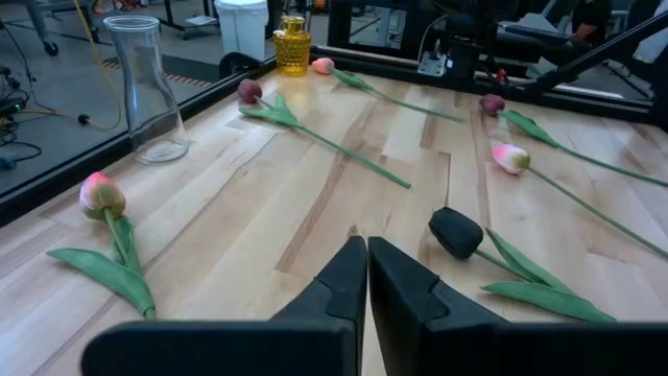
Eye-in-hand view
* **front-most of the surface at (x=467, y=93), the surface at (x=188, y=264):** The surface at (x=188, y=264)
* **the surface at (x=601, y=262) depth from viewpoint:** 30.6 cm
* **the surface at (x=416, y=18) camera range:** 96.4 cm
* **the surface at (x=303, y=301) camera range:** 6.5 cm
* **the surface at (x=87, y=67) camera range:** 302.0 cm
* **the surface at (x=467, y=93) distance from the surface at (x=416, y=18):** 42.8 cm
* **the surface at (x=60, y=107) z distance from camera:** 234.7 cm
